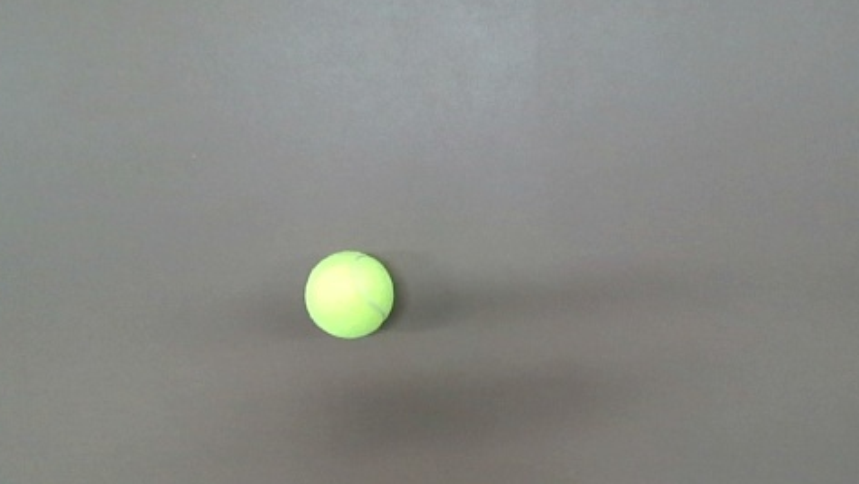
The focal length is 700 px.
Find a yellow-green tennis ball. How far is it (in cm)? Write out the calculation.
Location: (350, 283)
Edges: (305, 294), (392, 294)
Span in the image = 392 − 305 = 87 px
Physical span ≈ 6.3 cm
Distance from the camera = focal length × physical span ÷ span in the image = 700 × 6.3 ÷ 87 = 50.7 cm
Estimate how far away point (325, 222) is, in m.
0.542
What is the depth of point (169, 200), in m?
0.542
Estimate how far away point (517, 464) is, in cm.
57.4
